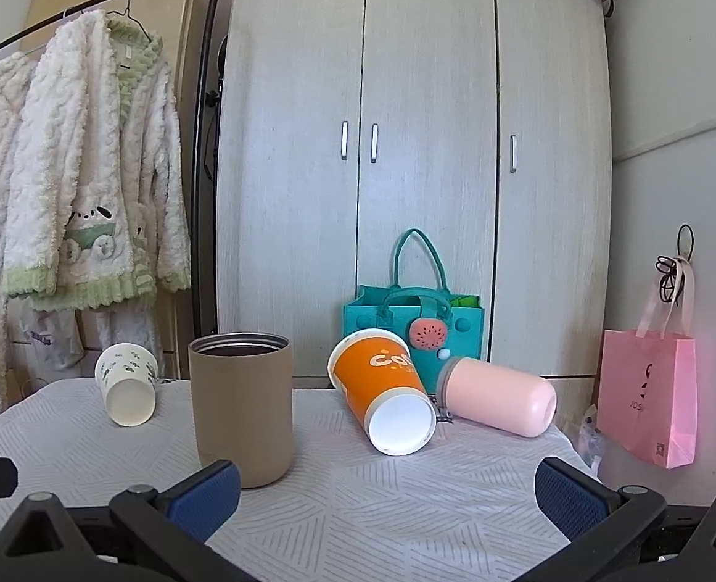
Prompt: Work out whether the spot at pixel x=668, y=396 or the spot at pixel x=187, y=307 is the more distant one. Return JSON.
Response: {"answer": "spot at pixel x=187, y=307"}

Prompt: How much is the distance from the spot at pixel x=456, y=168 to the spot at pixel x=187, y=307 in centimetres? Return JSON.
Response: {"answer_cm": 85.6}

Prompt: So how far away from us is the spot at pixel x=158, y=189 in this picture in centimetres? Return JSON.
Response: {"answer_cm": 103.0}

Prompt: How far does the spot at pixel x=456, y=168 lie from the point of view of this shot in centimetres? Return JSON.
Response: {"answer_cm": 112.3}

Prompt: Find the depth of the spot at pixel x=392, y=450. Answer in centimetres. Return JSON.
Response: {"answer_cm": 37.0}

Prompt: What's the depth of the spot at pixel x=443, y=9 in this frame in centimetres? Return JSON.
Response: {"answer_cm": 107.2}

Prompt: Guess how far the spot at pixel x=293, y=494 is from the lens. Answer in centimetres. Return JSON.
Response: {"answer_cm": 30.3}

